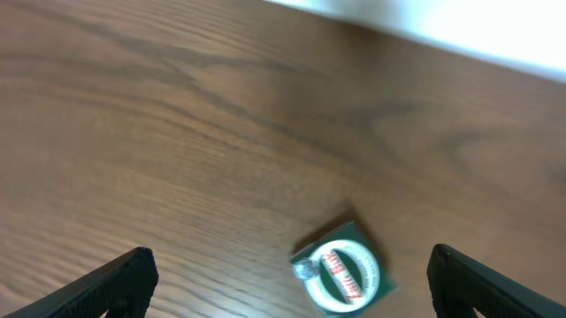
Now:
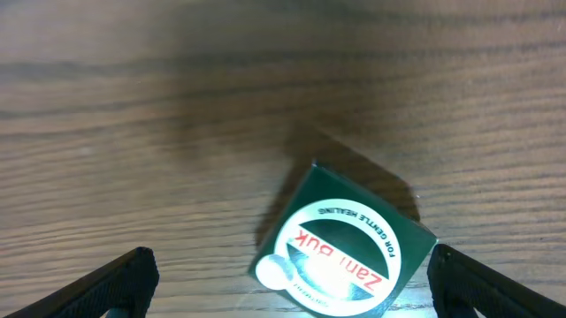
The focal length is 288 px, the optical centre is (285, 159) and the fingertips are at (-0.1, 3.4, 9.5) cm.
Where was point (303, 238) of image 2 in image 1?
[330, 256]
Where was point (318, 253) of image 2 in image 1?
[335, 267]
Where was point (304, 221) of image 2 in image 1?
[334, 247]
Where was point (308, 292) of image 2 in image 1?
[322, 290]
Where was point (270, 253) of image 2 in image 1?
[306, 256]
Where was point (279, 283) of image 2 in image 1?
[306, 276]
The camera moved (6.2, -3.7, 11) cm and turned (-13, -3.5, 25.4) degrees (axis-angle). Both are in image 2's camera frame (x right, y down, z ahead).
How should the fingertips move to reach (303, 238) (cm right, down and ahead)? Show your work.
Match in image 1: (330, 256)
Lens distortion: small
Corrected for the turn = (330, 256) rotated by (13, 3.5, -25.4) degrees = (368, 159)
Parallax in y = 159 - 238 = -79 px
Pixels from centre = 159 - 159 = 0 px
Depth = (focal length * move down - pixels from centre * move ahead) / parallax = (288 * (-3.7) - 0 * 11) / (-79) = (-1065.6 - 0) / (-79) = -1065.6 / (-79) = 13.5 cm
Right of the camera = (x - centre x) * depth / focal length = (303 - 285) * 13.5 / 288 = 0.8 cm
Down from the camera = (y - centre y) * depth / focal length = (238 - 159) * 13.5 / 288 = 3.7 cm
Offset = (right, down, depth) - fingertips = (0.8, 3.7, 13.5) - (-0.1, 3.4, 9.5) = (0.9, 0.3, 4.0) cm
Between the fingers? no
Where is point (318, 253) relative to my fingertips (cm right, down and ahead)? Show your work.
Match in image 1: (335, 267)
Lens distortion: small
Corrected for the turn = (335, 267) rotated by (13, 3.5, -25.4) degrees = (377, 166)
Parallax in y = 166 - 253 = -87 px
Pixels from centre = 166 - 159 = 7 px
Depth = (focal length * move down - pixels from centre * move ahead) / parallax = (288 * (-3.7) - 7 * 11) / (-87) = (-1065.6 - 77) / (-87) = -1142.6 / (-87) = 13.1 cm
Right of the camera = (x - centre x) * depth / focal length = (318 - 285) * 13.1 / 288 = 1.5 cm
Down from the camera = (y - centre y) * depth / focal length = (253 - 159) * 13.1 / 288 = 4.3 cm
Offset = (right, down, depth) - fingertips = (1.5, 4.3, 13.1) - (-0.1, 3.4, 9.5) = (1.6, 0.9, 3.6) cm
Between the fingers? no
